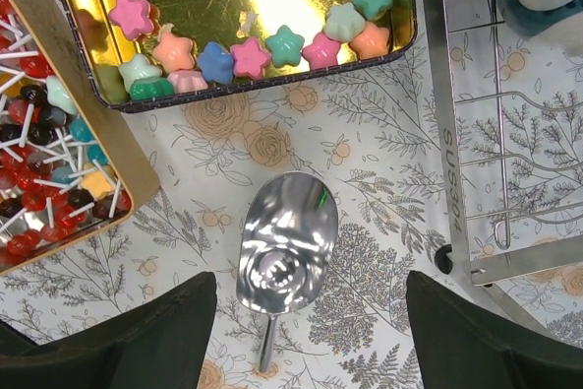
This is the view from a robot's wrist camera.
Query: Between the gold tray @ [246, 10] and the candies @ [251, 56], which lies closer to the gripper fingers?
(A) the candies (B) the gold tray
Result: A
Query: State whether the metal scoop @ [287, 241] appears left or right of the gripper.
(A) right (B) left
Result: B
Query: Tell me how much farther the gripper must advance to line up with the metal scoop @ [287, 241].
(A) 62mm (B) 135mm (C) 291mm
Result: A
